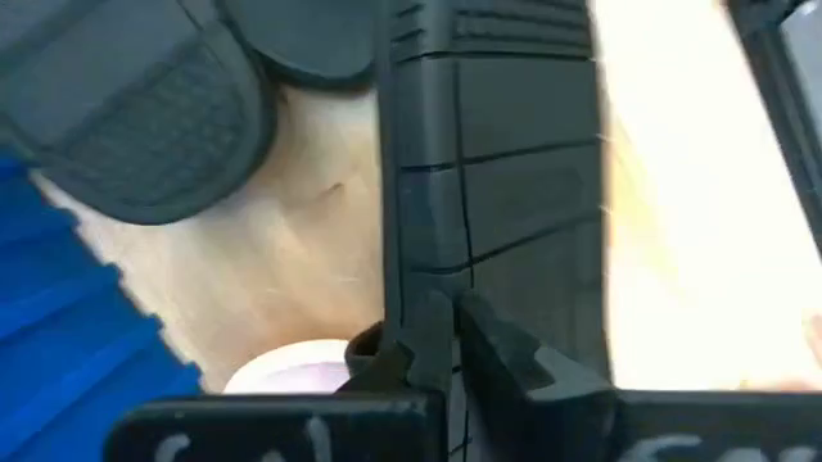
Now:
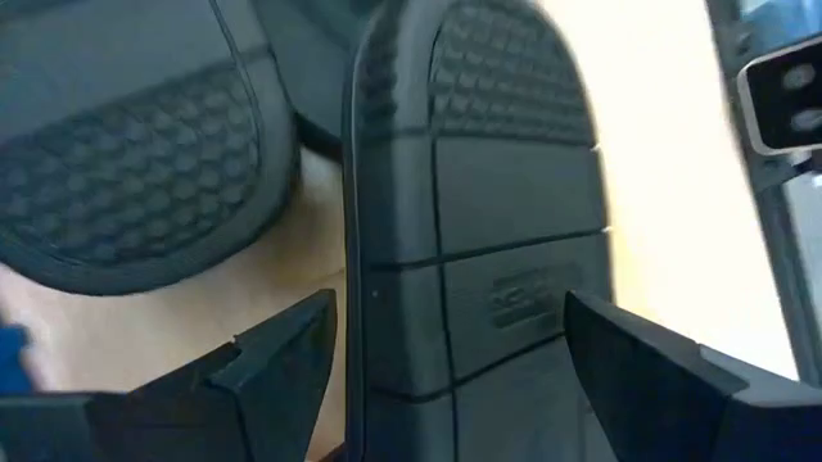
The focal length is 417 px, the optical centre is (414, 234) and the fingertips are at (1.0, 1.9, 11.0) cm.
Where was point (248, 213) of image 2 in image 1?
[241, 151]
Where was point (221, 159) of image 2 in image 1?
[211, 114]
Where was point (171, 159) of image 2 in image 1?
[178, 122]
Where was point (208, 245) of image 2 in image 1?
[218, 179]
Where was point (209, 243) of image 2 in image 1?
[222, 177]
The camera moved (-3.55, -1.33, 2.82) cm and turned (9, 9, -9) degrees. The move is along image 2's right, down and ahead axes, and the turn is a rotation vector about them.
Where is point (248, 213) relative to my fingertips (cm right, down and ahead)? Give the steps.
Match in image 1: (241, 151)
Lens distortion: small
With the camera's turn undone = (241, 151) rotated by (-9, -9, 9) degrees = (175, 181)
Parallax in x = 175 - 248 = -73 px
Pixels from centre = 175 - 414 = -239 px
Depth = (focal length · move right - pixels from centre · move ahead) / parallax = (417 · (-3.55) - (-239) · 2.82) / (-73) = (-1480.35 - (-673.98)) / (-73) = -806.37 / (-73) = 11.0 cm
Right of the camera = (x - centre x) · depth / focal length = (248 - 414) · 11.0 / 417 = -4.4 cm
Down from the camera = (y - centre y) · depth / focal length = (213 - 234) · 11.0 / 417 = -0.6 cm
From the fingertips = (right, down, depth) - fingertips = (-4.4, -0.6, 11.0) - (1.0, 1.9, 11.0) = (-5.4, -2.5, 0.0) cm
Would the fingertips close on that exact spot? no
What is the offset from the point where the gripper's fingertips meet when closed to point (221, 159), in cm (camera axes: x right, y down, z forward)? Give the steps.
Match in image 1: (211, 114)
Lens distortion: small
With the camera's turn undone = (211, 114) rotated by (-9, -9, 9) degrees = (151, 138)
Parallax in x = 151 - 221 = -70 px
Pixels from centre = 151 - 414 = -263 px
Depth = (focal length · move right - pixels from centre · move ahead) / parallax = (417 · (-3.55) - (-263) · 2.82) / (-70) = (-1480.35 - (-741.66)) / (-70) = -738.69 / (-70) = 10.6 cm
Right of the camera = (x - centre x) · depth / focal length = (221 - 414) · 10.6 / 417 = -4.9 cm
Down from the camera = (y - centre y) · depth / focal length = (159 - 234) · 10.6 / 417 = -1.9 cm
From the fingertips = (right, down, depth) - fingertips = (-4.9, -1.9, 10.6) - (1.0, 1.9, 11.0) = (-5.9, -3.8, -0.4) cm
Would the fingertips close on that exact spot? no
